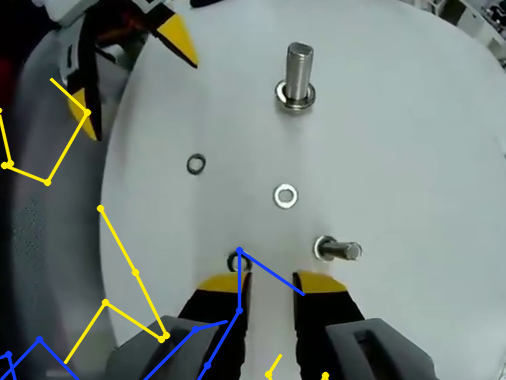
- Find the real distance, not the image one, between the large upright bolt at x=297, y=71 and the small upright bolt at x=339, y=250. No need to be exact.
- 5 inches
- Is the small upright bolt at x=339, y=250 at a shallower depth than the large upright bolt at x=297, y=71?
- yes
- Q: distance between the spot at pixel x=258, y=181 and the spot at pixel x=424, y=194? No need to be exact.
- 6 inches
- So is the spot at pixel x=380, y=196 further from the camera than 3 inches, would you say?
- yes
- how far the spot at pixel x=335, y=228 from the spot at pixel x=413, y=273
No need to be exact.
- 4 inches
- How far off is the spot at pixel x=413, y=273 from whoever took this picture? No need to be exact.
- 5 inches
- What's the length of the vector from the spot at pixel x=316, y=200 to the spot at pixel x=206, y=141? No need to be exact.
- 4 inches
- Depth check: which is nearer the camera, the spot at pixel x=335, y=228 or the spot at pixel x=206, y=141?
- the spot at pixel x=335, y=228
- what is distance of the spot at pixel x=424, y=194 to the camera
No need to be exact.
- 6 inches
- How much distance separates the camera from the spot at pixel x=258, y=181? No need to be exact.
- 6 inches
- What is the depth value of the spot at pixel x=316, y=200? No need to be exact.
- 6 inches
